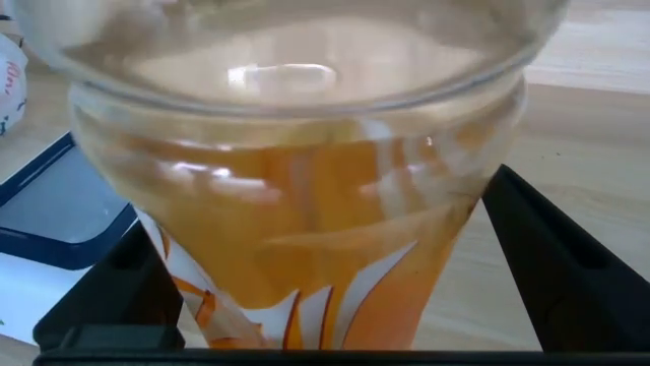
Depth comparison of pixel [624, 113] and pixel [609, 225]: the farther is pixel [624, 113].
The scene depth at pixel [590, 41] is 35.5 cm.
Measured in 3D, the distance from pixel [589, 162] to pixel [38, 304] is 38.6 cm.
The real-world distance between pixel [590, 41] and pixel [538, 173] is approximately 20.5 cm.
The camera's distance to pixel [38, 304] comes out to 14.2 cm.
The actual distance between pixel [41, 255] and pixel [624, 113] is close to 48.7 cm.
Of pixel [41, 255] and pixel [589, 162], the camera is closer to pixel [41, 255].
